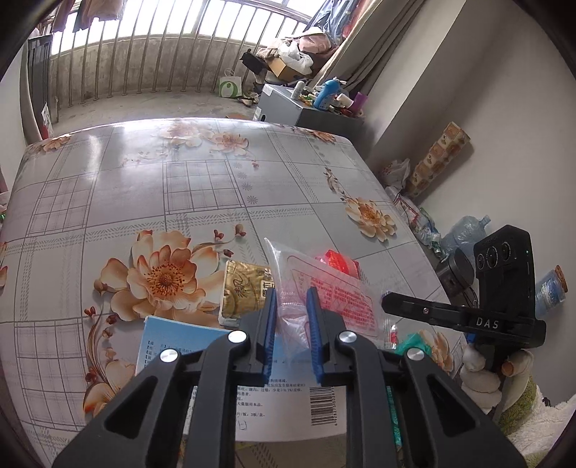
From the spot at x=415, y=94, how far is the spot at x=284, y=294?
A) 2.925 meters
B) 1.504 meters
B
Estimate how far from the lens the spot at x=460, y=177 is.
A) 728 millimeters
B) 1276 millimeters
B
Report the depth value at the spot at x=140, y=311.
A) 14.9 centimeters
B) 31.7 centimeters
A
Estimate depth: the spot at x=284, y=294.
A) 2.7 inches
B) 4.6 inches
B
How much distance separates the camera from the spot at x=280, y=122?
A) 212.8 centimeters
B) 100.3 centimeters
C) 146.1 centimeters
B
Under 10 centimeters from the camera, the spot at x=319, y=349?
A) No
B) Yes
B
